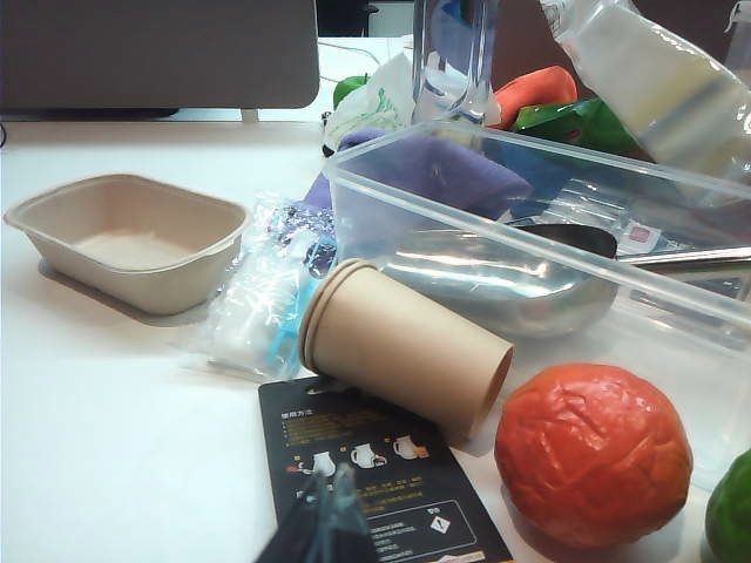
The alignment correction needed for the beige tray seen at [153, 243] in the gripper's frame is 193 millimetres to the left and 112 millimetres down.
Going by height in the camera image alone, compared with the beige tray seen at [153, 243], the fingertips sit lower.
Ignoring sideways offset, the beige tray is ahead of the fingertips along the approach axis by 350 millimetres.
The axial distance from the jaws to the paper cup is 160 millimetres.
